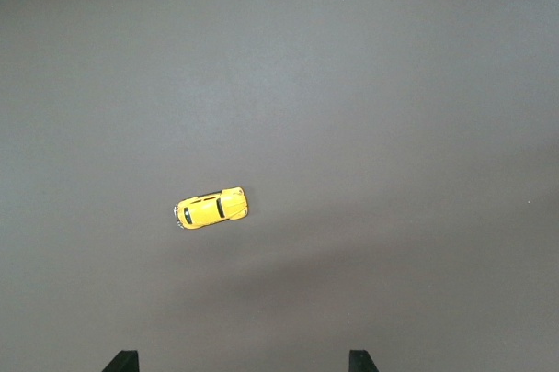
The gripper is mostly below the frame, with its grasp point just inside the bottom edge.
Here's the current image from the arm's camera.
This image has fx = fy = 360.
After a 0.6 m push forward along its pointing axis, is the end effector still shy of the yellow beetle car at pixel (214,208)? (Y/N)

N

What move in the plane normal to the approach direction makes the tool tip face the yellow beetle car at pixel (214,208) head-on? Answer in m.

0.068 left, 0.050 up

